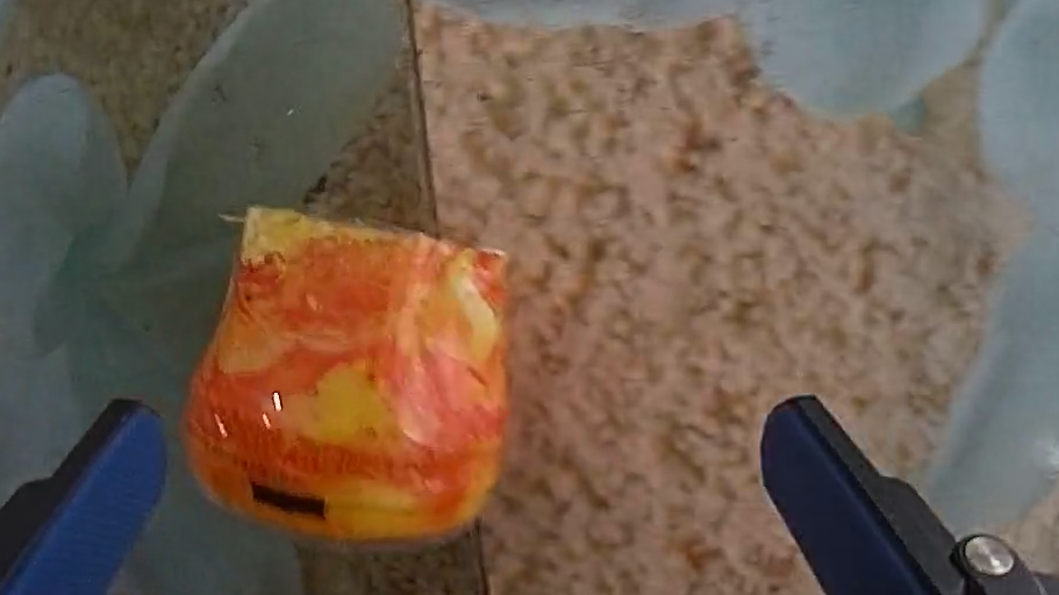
Operator: Fingers open to 30 mm. Is the orange cup too wide for them? Format: JSON
Robot: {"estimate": true}
Operator: Should the orange cup be slid right or left to be centred horizontally, assuming the camera doesn't move? Format: JSON
Robot: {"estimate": "right"}
